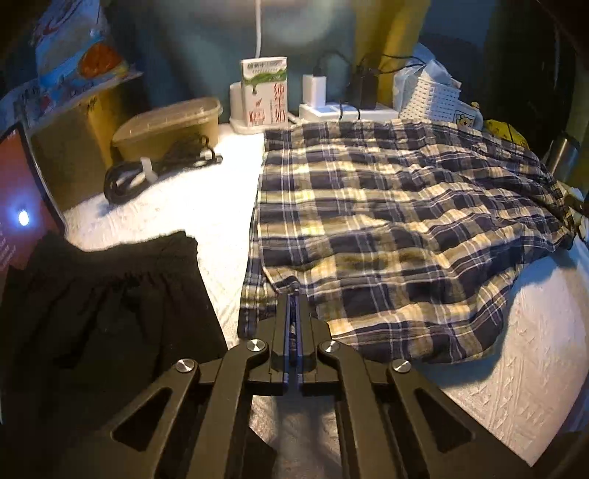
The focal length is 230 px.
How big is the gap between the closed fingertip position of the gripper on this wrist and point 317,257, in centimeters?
3.7

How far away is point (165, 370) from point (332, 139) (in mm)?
285

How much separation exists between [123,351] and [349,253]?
6.32 inches

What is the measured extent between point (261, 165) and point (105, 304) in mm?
197

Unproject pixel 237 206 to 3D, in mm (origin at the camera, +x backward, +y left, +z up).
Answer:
(-201, 50, 34)

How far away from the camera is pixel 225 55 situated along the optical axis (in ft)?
0.823

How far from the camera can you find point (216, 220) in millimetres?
190

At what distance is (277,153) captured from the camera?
247 mm

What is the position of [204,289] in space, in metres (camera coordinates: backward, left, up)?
(-0.140, 0.059, -0.030)

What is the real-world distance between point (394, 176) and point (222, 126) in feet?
0.947

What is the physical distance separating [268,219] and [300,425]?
0.483 feet

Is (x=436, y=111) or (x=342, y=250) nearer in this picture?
(x=342, y=250)

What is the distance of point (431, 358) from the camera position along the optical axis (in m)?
0.102

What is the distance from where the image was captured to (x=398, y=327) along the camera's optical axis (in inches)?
4.32

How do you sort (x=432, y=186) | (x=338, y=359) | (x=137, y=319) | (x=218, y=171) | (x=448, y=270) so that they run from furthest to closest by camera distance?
1. (x=218, y=171)
2. (x=432, y=186)
3. (x=448, y=270)
4. (x=137, y=319)
5. (x=338, y=359)

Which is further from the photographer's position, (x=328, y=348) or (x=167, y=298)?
(x=167, y=298)

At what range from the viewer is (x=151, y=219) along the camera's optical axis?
0.190 meters

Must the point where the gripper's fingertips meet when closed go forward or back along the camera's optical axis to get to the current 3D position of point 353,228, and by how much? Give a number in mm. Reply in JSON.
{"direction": "forward", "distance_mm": 35}

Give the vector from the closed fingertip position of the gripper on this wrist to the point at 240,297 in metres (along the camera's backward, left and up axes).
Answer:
(-0.006, 0.032, 0.001)

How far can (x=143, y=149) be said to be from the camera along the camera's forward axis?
230 millimetres

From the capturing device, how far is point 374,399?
0.163 ft

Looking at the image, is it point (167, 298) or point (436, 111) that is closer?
point (167, 298)

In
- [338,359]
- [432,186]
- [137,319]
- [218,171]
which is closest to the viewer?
[338,359]

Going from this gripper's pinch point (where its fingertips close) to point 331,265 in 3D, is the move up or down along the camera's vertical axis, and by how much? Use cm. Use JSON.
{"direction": "up", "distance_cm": 2.1}

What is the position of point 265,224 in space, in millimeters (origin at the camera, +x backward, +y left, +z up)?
(-175, 20, 15)

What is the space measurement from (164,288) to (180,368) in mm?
68

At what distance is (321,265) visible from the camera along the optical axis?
0.483 ft
